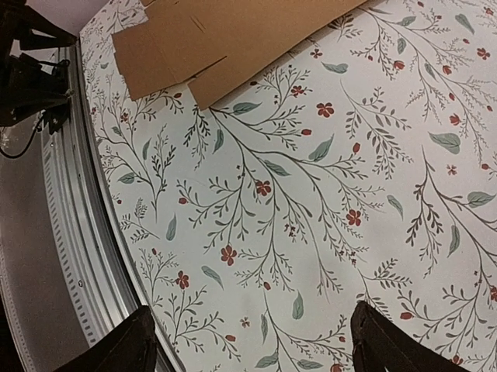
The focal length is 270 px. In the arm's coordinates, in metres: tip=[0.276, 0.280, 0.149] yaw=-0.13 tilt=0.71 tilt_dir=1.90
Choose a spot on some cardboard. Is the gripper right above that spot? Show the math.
Cardboard: pixel (214, 42)
Spot straight below the gripper: (308, 271)
Error right in the picture ≈ -0.096 m
Error up in the picture ≈ 0.271 m
Picture right, in the arm's axes = (cos(yaw), sin(yaw)) = (cos(-0.13), sin(-0.13)) = (0.992, -0.130)
Picture up, in the arm's axes = (-sin(yaw), cos(yaw)) = (0.130, 0.992)
Move = error right · picture right + error up · picture up = -0.096 · (0.992, -0.130) + 0.271 · (0.130, 0.992) = (-0.060, 0.281) m
Goal = tip + move = (0.276, 0.280) + (-0.060, 0.281) = (0.216, 0.561) m
Distance to move = √((-0.060)² + 0.281²) = 0.287 m
Lined up (within 0.02 m)? 0.287 ≥ 0.02, so no
